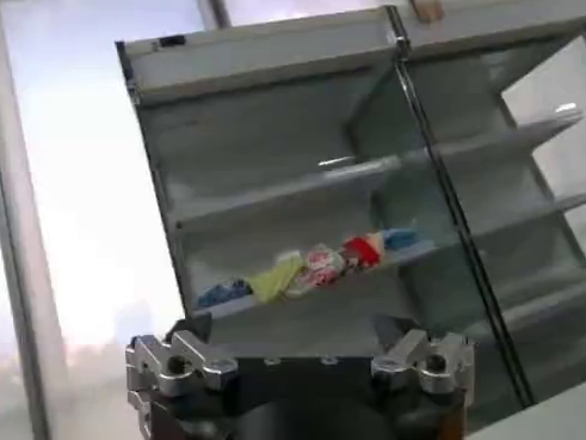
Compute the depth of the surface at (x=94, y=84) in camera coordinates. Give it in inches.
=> 76 inches
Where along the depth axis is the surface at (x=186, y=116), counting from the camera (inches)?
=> 56 inches
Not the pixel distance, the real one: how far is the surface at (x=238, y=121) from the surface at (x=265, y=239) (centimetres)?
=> 51 centimetres
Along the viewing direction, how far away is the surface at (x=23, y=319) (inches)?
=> 63 inches
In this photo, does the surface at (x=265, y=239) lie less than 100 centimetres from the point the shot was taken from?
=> No
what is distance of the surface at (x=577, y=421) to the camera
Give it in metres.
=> 0.57 metres
